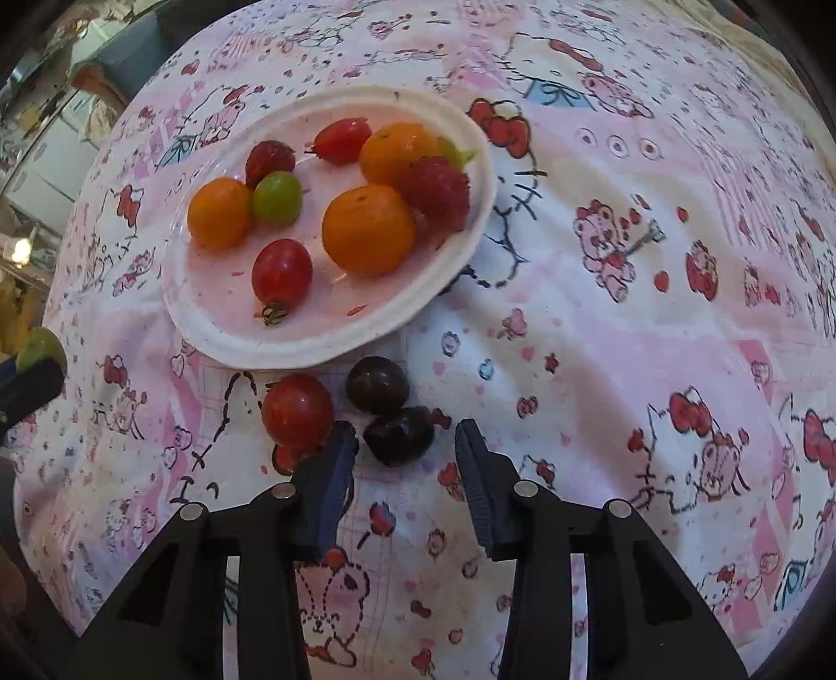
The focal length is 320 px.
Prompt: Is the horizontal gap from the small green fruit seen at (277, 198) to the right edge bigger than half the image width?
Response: Yes.

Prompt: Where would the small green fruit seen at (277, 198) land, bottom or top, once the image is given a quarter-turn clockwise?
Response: Top.

